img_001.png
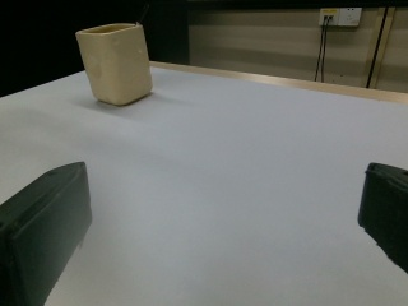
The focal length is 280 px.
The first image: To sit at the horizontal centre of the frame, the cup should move right.
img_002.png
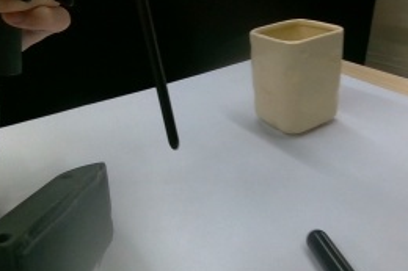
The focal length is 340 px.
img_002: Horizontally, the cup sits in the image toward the right.
